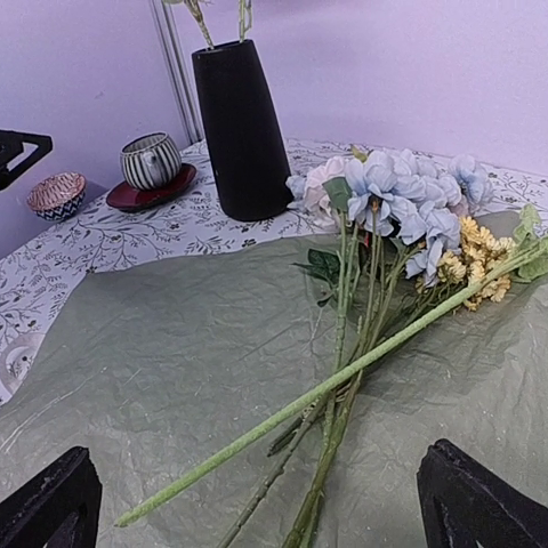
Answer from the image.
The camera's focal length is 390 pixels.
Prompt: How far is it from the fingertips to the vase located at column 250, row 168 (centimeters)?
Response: About 38.3 cm

